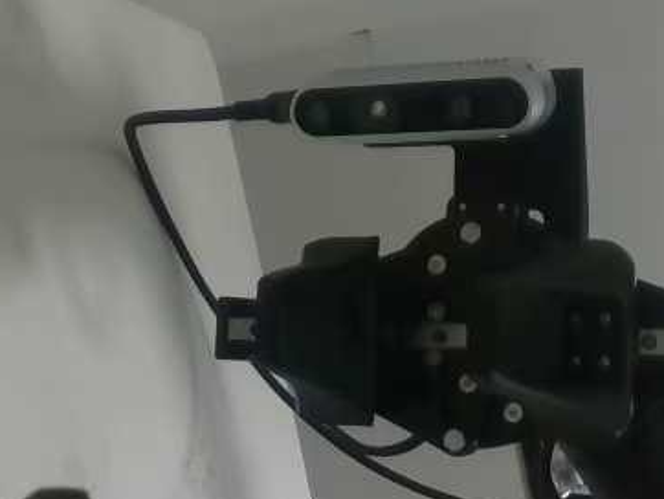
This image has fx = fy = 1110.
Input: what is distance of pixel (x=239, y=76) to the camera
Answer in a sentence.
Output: The distance between the lens and pixel (x=239, y=76) is 33.9 inches.
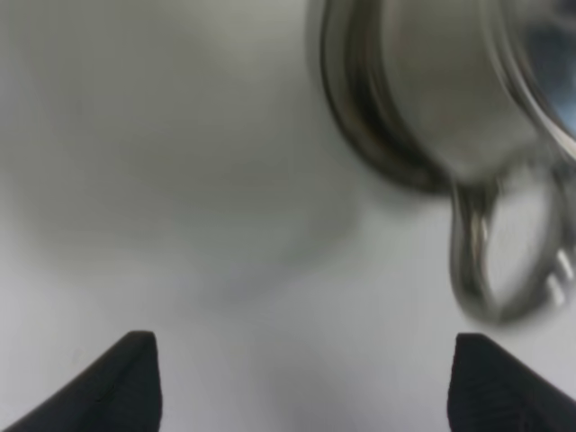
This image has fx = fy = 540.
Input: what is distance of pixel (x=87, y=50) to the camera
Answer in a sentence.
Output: The distance between the lens and pixel (x=87, y=50) is 6.5 inches.
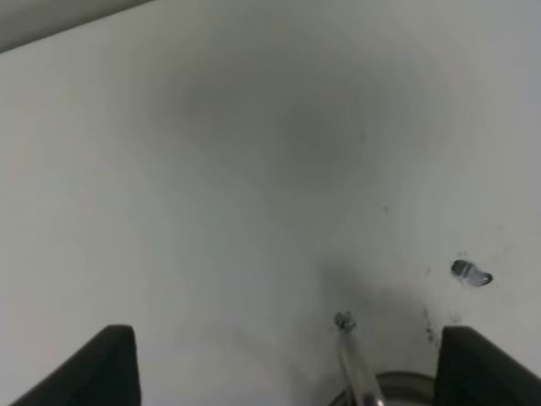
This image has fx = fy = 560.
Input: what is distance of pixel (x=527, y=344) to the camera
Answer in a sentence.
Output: The distance between the lens and pixel (x=527, y=344) is 11.1 inches.
